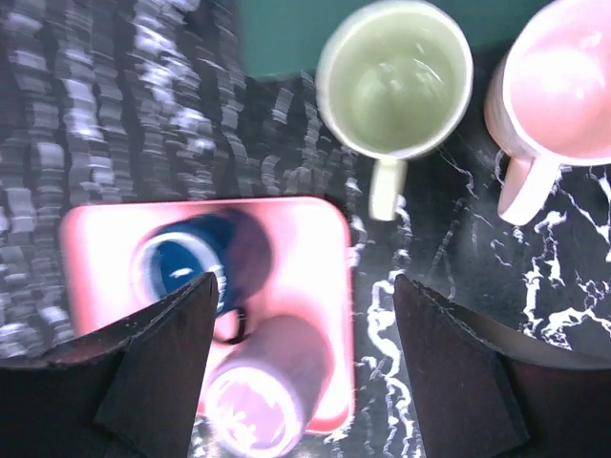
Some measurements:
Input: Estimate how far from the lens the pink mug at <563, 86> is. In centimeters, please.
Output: 26.3
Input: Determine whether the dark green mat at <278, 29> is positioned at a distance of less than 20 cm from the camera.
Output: no
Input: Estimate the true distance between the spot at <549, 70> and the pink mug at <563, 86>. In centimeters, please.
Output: 1.5
